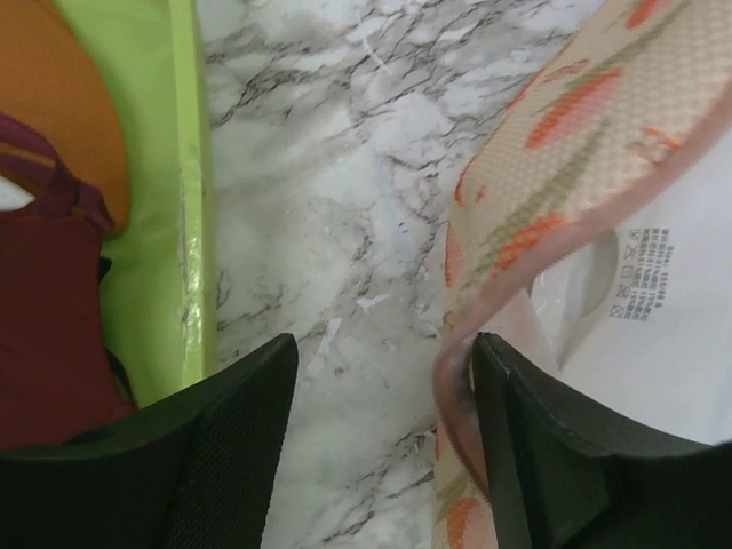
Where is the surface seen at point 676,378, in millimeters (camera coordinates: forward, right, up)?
(201, 134, -45)

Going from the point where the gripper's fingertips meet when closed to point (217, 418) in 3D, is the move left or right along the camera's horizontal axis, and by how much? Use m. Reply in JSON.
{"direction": "left", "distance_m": 0.031}

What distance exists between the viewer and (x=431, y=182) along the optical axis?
26.4 cm

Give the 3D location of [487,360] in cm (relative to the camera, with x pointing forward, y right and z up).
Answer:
(12.4, 3.1, -2.2)

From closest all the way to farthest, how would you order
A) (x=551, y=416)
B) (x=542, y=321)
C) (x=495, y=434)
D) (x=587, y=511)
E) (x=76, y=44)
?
(x=587, y=511) → (x=551, y=416) → (x=495, y=434) → (x=542, y=321) → (x=76, y=44)

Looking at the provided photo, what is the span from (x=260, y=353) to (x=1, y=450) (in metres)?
0.164

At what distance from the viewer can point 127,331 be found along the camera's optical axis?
0.260 m

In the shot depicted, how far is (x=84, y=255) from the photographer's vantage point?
0.725 feet

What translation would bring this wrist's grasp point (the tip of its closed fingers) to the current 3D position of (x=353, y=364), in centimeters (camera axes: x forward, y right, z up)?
(11.2, -1.2, -2.7)

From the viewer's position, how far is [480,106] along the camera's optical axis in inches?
10.41

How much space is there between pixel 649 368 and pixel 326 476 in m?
0.167

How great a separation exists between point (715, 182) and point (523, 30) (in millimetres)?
133

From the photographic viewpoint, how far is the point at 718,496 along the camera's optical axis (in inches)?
1.51

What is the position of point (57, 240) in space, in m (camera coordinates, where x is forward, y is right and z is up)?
(0.217, -0.128, 0.014)

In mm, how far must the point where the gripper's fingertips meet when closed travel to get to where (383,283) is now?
113

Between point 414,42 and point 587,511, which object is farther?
point 414,42

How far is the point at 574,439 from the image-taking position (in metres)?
0.067

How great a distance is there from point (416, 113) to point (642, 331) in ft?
0.516

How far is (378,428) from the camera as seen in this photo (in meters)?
0.259

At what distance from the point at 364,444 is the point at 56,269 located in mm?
163

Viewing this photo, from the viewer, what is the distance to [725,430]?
0.203 m

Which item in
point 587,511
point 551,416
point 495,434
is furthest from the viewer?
point 495,434

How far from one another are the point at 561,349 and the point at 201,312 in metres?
0.152

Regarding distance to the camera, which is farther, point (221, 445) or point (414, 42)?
point (414, 42)

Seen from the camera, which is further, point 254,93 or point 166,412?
point 254,93

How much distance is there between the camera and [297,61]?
0.895ft

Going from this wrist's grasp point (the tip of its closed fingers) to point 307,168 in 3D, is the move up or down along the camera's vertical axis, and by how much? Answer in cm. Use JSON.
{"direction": "up", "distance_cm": 7.7}
